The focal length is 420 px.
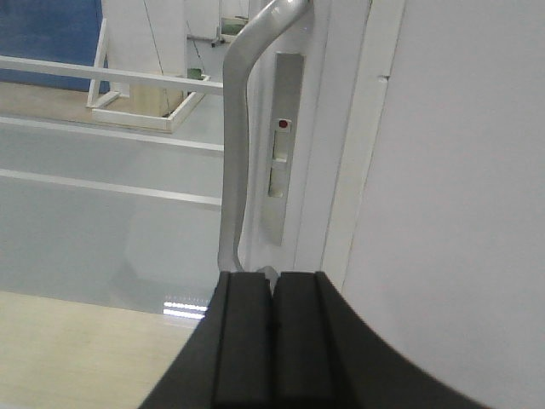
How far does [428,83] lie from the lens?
391 millimetres

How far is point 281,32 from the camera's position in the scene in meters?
0.34

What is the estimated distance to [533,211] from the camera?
17.45 inches

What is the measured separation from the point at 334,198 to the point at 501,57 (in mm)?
200

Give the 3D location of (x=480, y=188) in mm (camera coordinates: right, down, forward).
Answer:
(214, -4, 438)

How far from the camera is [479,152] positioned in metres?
0.42

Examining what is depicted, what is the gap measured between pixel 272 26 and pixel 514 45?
21.0 cm

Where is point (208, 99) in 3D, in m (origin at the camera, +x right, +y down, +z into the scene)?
(-0.066, -0.095, 0.431)

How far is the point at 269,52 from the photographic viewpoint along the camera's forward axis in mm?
383

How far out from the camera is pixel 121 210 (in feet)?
1.64

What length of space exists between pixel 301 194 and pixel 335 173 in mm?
43

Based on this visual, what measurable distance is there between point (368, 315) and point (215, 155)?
281 mm

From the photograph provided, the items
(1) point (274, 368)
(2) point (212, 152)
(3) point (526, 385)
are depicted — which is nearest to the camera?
(1) point (274, 368)

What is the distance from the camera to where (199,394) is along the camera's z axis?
7.0 cm

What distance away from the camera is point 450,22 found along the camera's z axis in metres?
0.36

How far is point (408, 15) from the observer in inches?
14.37

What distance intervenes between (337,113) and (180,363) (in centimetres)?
35.3

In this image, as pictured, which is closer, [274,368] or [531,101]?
[274,368]

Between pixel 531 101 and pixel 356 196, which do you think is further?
pixel 356 196

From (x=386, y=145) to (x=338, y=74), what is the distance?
0.09 meters

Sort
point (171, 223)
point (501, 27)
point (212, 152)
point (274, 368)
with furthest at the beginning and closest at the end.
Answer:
1. point (171, 223)
2. point (212, 152)
3. point (501, 27)
4. point (274, 368)

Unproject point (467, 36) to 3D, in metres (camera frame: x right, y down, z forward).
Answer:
(0.168, -0.135, 0.366)

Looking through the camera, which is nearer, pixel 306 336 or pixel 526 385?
pixel 306 336
